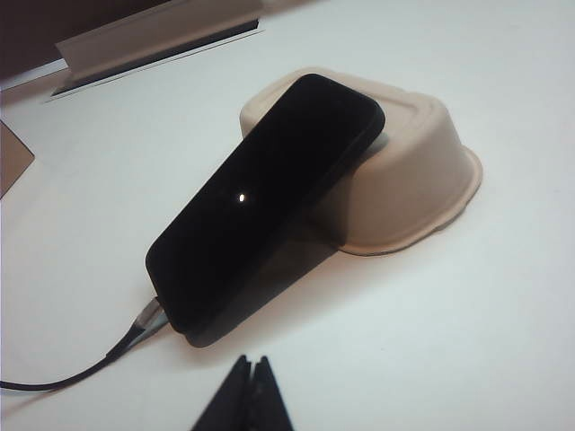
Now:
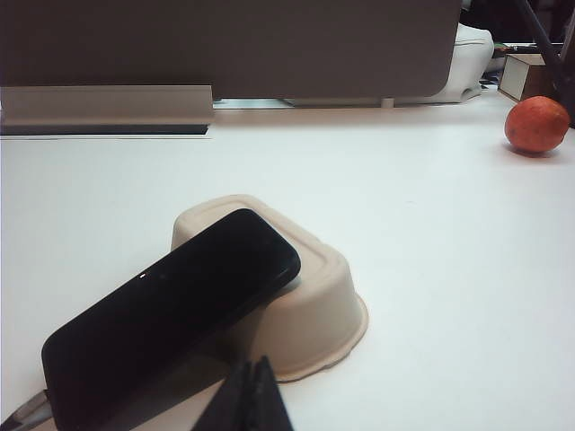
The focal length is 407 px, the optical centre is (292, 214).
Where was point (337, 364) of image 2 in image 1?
[450, 223]
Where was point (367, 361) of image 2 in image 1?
[487, 214]
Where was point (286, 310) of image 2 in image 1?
[377, 172]
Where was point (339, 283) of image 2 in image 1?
[436, 129]
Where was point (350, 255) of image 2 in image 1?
[446, 106]
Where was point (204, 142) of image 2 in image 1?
[257, 36]
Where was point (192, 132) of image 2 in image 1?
[244, 30]
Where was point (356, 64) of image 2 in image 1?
out of view
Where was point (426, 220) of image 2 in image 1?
[538, 43]
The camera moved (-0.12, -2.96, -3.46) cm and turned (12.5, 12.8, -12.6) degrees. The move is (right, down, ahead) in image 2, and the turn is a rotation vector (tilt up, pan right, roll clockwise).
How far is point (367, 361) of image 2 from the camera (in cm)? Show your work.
Same point in image 1: (487, 214)
Lens distortion: small
Corrected for the turn = (487, 214) rotated by (-12.5, -12.8, 12.6) degrees = (375, 332)
Parallax in y = 332 - 361 = -29 px
Pixels from centre = 332 - 214 = 118 px
Depth = (focal length * move down - pixels from centre * move ahead) / parallax = (407 * (-2.96) - 118 * (-3.46)) / (-29) = (-1204.72 - (-408.28)) / (-29) = -796.44 / (-29) = 27.5 cm
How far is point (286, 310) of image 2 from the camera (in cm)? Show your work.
Same point in image 1: (377, 172)
Lens distortion: small
Corrected for the turn = (377, 172) rotated by (-12.5, -12.8, 12.6) degrees = (283, 270)
Parallax in y = 270 - 310 = -40 px
Pixels from centre = 270 - 214 = 56 px
Depth = (focal length * move down - pixels from centre * move ahead) / parallax = (407 * (-2.96) - 56 * (-3.46)) / (-40) = (-1204.72 - (-193.76)) / (-40) = -1010.96 / (-40) = 25.3 cm
